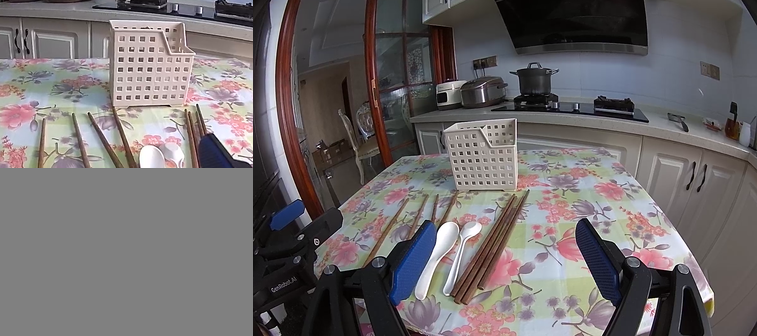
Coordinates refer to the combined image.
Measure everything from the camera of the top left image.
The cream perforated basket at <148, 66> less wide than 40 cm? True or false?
True
